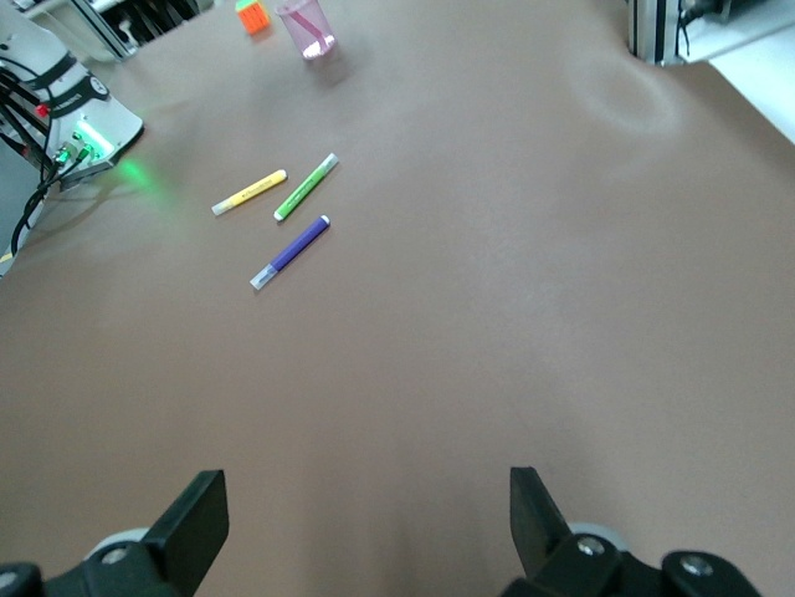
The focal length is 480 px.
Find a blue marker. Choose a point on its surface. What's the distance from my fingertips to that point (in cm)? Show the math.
Where the fingertips would meet: pixel (368, 475), depth ≈ 16.4 cm
Blue marker: pixel (318, 226), depth ≈ 63.8 cm
Ahead = object depth − fingertip depth = 63.8 − 16.4 = 47.4 cm
Right of the fingertips ≈ -9.8 cm
Down from the fingertips ≈ -15.7 cm
Distance = √(ahead² + right² + down²) = √(47.4² + (-9.8)² + (-15.7)²) = 50.9 cm
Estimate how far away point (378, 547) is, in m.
0.385
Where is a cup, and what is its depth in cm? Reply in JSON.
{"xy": [304, 21], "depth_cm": 92.7}
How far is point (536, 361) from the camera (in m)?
0.427
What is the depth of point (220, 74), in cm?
114.0
